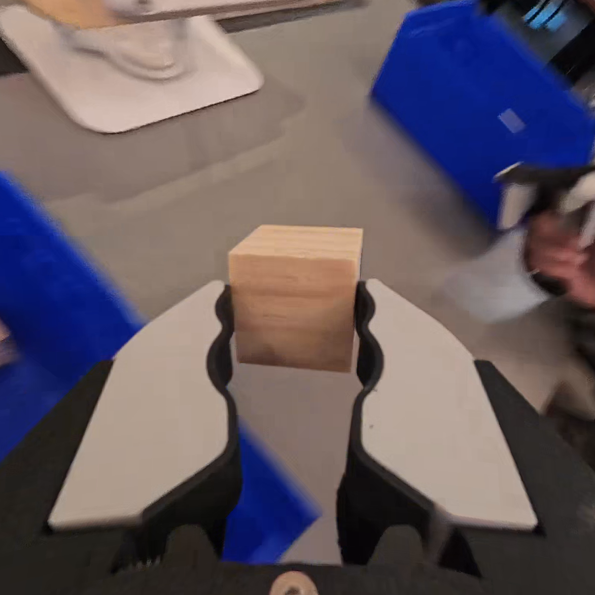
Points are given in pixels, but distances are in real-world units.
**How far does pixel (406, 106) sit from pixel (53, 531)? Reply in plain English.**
23.3 in

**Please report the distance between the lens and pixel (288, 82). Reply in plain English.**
About 20.7 in from the camera.

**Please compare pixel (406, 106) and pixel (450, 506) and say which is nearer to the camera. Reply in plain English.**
Looks like pixel (450, 506).

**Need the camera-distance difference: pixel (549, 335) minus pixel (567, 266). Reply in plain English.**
That's about 3.6 in.

